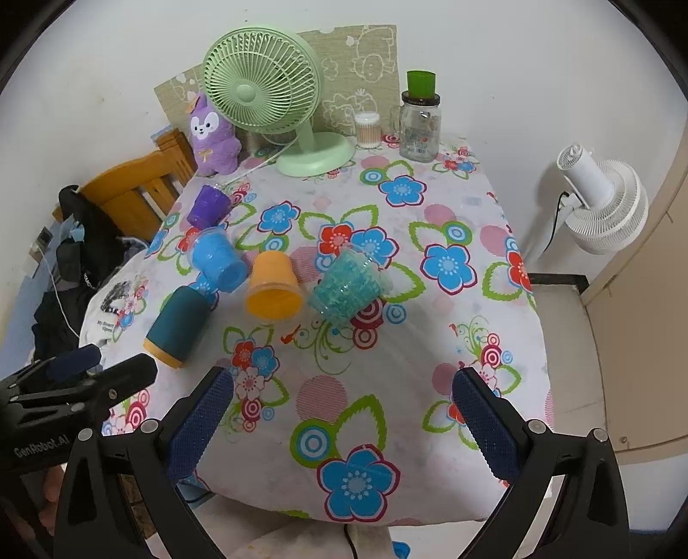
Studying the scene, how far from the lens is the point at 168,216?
52.1cm

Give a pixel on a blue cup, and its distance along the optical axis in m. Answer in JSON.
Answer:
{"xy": [217, 260], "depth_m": 0.337}

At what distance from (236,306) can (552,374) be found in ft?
4.073

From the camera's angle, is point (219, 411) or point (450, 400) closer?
point (219, 411)

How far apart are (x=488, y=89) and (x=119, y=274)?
3.728ft

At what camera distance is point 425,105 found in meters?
0.363

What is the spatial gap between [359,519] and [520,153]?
0.841 metres

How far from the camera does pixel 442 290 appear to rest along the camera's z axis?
12.86 inches

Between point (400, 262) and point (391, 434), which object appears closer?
point (391, 434)

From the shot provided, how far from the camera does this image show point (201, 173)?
56.2cm

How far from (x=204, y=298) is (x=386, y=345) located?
0.824 feet

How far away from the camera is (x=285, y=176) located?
506 millimetres

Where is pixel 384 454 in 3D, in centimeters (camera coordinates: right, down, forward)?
(4.5, 16.8, 24.1)

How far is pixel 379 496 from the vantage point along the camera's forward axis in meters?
0.217

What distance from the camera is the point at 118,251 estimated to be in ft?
2.566

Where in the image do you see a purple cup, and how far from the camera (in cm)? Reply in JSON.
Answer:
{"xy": [209, 207], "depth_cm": 42.3}

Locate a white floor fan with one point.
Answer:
(602, 202)

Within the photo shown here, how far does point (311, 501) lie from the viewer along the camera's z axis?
0.221m

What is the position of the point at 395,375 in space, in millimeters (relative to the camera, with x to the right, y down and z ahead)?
(60, 91, 283)

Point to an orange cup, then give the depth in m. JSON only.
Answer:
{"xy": [273, 286], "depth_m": 0.279}

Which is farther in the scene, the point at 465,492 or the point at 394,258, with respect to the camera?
the point at 394,258
